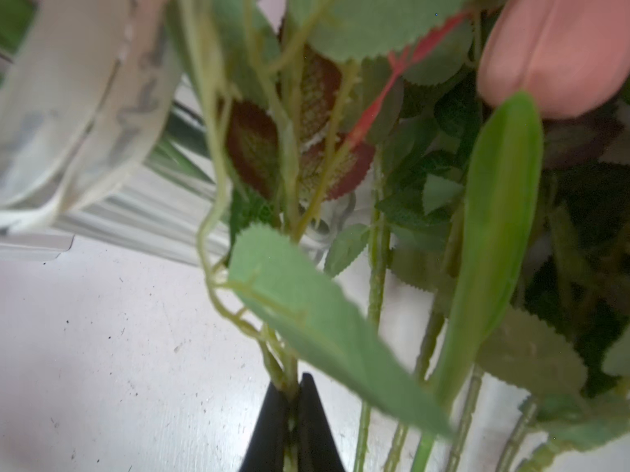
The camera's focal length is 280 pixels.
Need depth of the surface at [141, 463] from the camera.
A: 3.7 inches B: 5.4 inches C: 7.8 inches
C

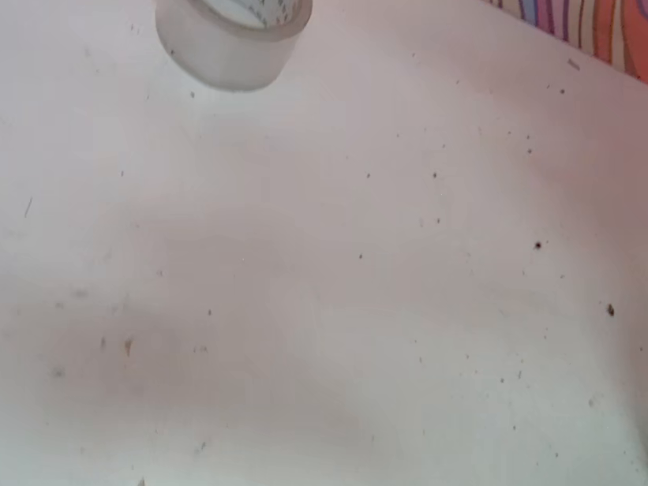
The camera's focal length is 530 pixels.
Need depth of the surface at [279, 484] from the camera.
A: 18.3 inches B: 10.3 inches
B

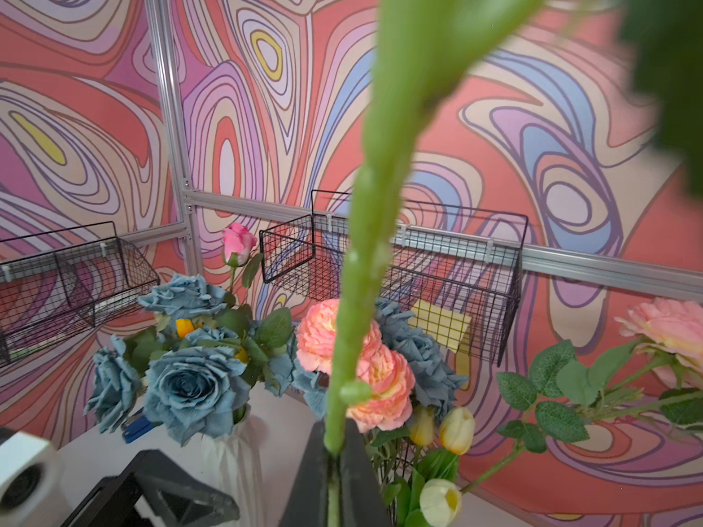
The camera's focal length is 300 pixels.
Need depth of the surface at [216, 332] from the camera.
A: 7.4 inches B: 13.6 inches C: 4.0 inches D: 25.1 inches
B

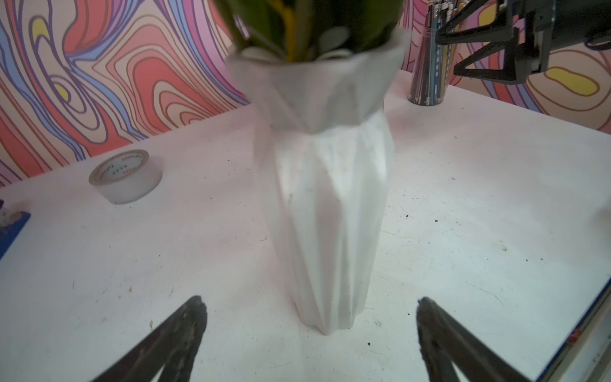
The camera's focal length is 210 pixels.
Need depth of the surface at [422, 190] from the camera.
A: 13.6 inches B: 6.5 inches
A

